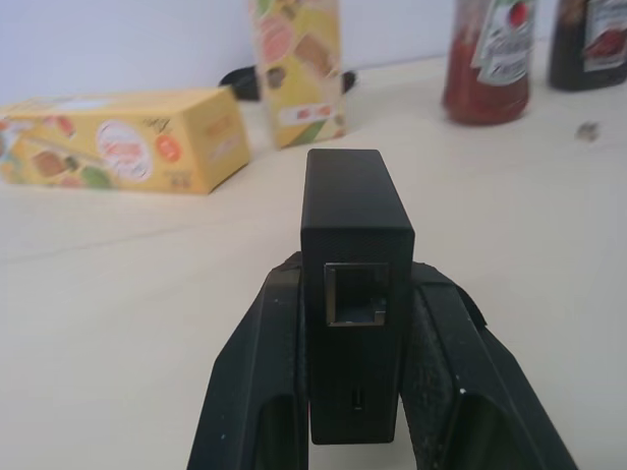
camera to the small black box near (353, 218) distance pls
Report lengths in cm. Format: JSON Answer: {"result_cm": 7.2}
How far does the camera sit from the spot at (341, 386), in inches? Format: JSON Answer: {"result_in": 3.1}
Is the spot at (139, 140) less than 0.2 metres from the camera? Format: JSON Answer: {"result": false}
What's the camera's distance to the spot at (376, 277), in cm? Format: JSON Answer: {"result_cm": 7.1}
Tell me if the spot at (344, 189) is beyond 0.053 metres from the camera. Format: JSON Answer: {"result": true}
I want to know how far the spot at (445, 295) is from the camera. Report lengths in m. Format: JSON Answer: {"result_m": 0.074}
